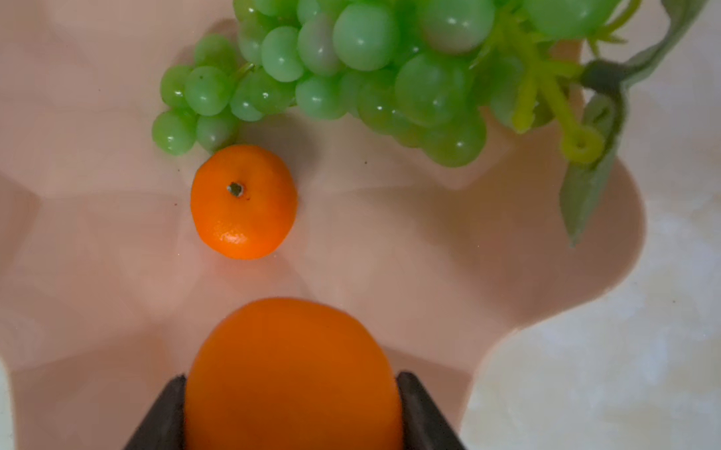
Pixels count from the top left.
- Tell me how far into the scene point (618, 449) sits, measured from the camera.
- 22.0 centimeters.
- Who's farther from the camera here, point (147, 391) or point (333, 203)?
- Point (333, 203).
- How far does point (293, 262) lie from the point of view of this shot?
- 19.2 centimeters.
